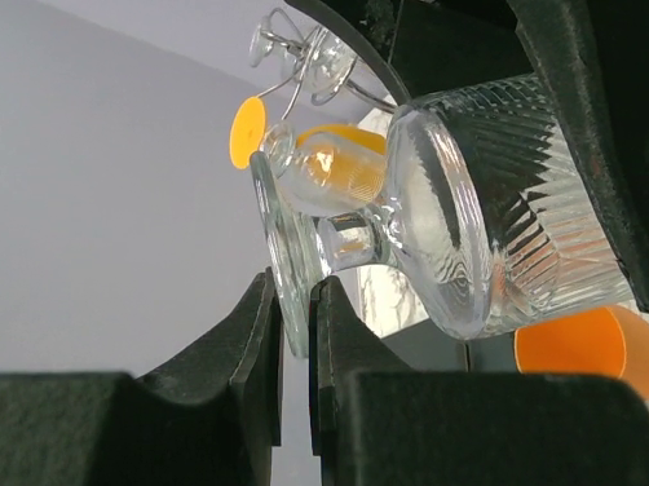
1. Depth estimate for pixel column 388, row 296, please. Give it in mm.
around 809 millimetres
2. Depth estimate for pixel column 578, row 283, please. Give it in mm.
around 122 millimetres
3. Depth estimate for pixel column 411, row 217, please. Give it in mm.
around 129 millimetres
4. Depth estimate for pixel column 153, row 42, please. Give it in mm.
around 872 millimetres
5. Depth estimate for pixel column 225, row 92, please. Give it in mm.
around 921 millimetres
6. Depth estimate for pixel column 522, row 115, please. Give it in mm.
around 121 millimetres
